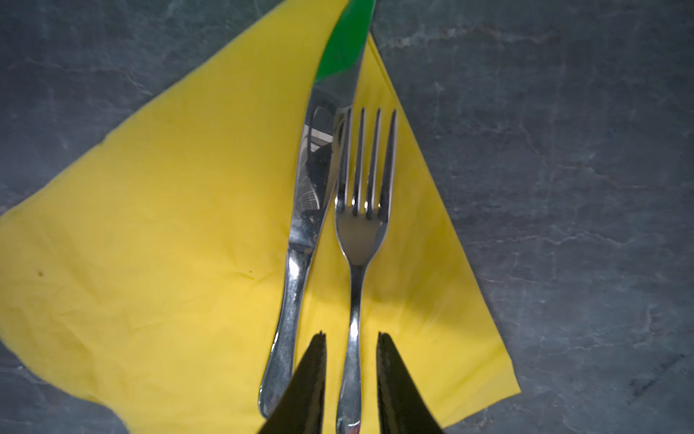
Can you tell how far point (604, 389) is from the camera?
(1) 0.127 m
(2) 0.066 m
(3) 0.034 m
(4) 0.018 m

1

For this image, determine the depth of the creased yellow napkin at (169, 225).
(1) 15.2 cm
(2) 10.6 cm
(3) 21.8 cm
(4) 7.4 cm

2

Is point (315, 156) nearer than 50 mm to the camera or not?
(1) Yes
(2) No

2

